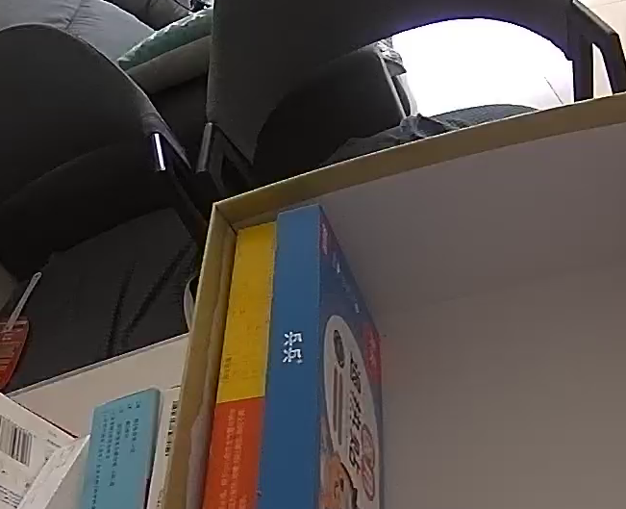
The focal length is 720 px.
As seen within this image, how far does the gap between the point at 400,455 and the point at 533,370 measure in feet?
0.267

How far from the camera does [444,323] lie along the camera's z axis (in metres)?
0.397

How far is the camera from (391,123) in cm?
113.8

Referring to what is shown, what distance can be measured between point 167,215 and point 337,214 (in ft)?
2.727

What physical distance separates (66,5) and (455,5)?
3.043ft

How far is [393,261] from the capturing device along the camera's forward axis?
1.267ft

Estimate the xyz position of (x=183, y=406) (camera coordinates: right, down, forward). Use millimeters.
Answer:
(-52, 60, 279)

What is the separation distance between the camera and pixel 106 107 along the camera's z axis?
102.9 centimetres

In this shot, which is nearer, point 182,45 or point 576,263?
point 576,263

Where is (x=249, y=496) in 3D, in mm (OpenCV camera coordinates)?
(-23, 89, 254)

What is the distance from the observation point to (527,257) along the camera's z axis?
382mm

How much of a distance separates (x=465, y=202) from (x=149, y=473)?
20.2 cm

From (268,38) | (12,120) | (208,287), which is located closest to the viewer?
(208,287)

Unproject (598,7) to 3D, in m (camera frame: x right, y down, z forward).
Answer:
(0.864, -0.778, 1.977)

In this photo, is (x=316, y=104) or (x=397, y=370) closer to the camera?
(x=397, y=370)

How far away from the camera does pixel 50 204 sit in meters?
1.164

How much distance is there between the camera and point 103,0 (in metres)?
1.633

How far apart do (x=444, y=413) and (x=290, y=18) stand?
712 mm

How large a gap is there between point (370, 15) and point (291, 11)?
0.112m

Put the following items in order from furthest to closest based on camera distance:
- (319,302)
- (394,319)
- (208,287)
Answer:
(394,319)
(208,287)
(319,302)

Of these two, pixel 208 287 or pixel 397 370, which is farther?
pixel 397 370

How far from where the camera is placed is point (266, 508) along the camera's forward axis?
0.238 m

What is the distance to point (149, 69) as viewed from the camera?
1.118 meters
